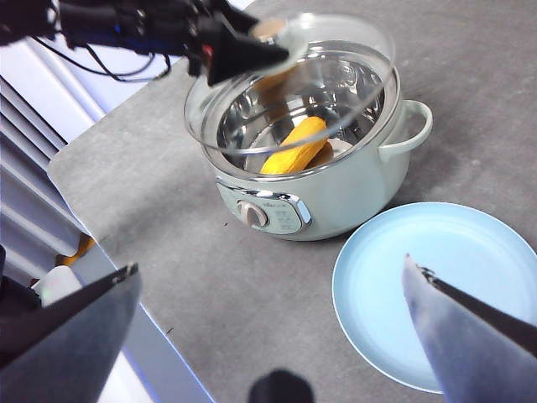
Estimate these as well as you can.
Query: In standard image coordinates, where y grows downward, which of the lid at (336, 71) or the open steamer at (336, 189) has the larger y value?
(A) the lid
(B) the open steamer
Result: (B)
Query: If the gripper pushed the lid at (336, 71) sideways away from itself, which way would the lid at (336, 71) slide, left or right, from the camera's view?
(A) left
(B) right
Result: (B)
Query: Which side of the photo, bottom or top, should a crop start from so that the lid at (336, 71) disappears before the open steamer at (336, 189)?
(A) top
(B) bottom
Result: (A)
